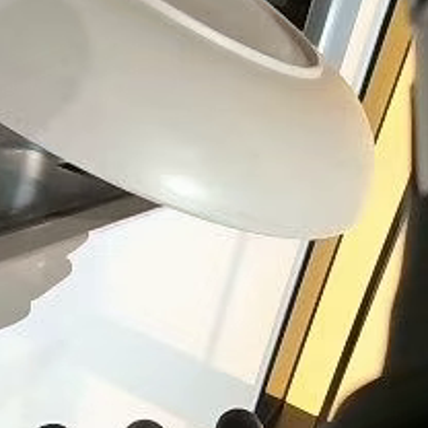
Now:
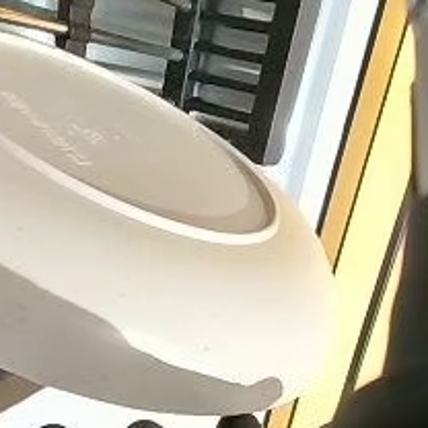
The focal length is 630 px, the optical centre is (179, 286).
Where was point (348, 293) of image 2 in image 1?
[369, 208]
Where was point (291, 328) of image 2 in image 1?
[329, 148]
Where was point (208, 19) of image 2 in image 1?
out of view
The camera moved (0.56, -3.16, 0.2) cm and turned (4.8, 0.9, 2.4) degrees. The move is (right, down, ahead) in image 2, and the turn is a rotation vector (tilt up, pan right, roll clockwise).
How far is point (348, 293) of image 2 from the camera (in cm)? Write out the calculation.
Same point in image 1: (369, 208)
Lens distortion: small
Without the rotation = (369, 208) rotated by (-4.8, -0.9, -2.4) degrees = (355, 254)
Disparity in y = 254 − 293 = -39 px
Pixels from centre = 254 − 286 = -32 px
Depth = (focal length × move down − pixels from centre × move ahead) / disparity = (630 × (-3.16) − (-32) × 0.2) / (-39) = (-1990.8 − (-6.4)) / (-39) = -1984.4 / (-39) = 50.9 cm
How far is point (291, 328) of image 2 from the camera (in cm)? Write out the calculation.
Same point in image 1: (329, 148)
Lens distortion: small
Without the rotation = (329, 148) rotated by (-4.8, -0.9, -2.4) degrees = (312, 197)
Disparity in y = 197 − 328 = -131 px
Pixels from centre = 197 − 286 = -89 px
Depth = (focal length × move down − pixels from centre × move ahead) / disparity = (630 × (-3.16) − (-89) × 0.2) / (-131) = (-1990.8 − (-17.8)) / (-131) = -1973 / (-131) = 15.1 cm
